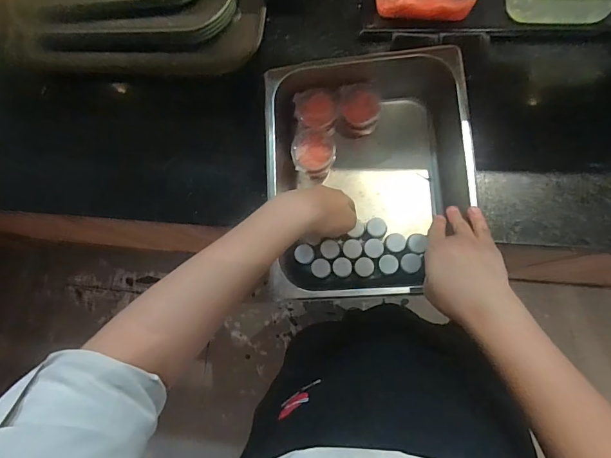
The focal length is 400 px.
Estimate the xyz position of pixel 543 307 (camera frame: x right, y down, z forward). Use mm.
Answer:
(768, 255, 1293)

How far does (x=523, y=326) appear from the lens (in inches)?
14.37

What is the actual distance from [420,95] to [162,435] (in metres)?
1.34

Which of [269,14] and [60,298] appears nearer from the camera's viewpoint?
[269,14]

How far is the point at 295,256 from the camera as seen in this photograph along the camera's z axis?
53.9 cm

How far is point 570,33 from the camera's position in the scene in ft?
2.10

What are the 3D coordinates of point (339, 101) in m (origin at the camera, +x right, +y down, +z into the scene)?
(0.048, -0.181, 0.566)

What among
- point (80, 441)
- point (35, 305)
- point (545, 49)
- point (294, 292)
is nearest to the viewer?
point (80, 441)

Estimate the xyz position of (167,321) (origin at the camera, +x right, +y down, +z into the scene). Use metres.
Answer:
(-0.119, 0.081, 0.347)

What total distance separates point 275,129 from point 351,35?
237mm

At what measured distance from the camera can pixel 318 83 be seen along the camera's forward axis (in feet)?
1.82

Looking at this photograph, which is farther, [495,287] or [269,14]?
[269,14]

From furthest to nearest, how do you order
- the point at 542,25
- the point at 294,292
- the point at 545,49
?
1. the point at 545,49
2. the point at 542,25
3. the point at 294,292

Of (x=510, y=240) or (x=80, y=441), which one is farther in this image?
(x=510, y=240)

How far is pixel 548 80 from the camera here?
70.9 centimetres

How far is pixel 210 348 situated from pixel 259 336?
7.30 inches

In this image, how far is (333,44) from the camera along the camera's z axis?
2.112ft

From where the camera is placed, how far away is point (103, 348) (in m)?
0.33

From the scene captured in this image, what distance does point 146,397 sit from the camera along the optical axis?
0.32 m

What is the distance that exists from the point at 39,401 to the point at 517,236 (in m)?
0.57

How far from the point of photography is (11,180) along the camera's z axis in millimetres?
1002

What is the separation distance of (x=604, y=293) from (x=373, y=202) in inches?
45.30

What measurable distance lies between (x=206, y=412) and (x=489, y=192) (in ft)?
4.07
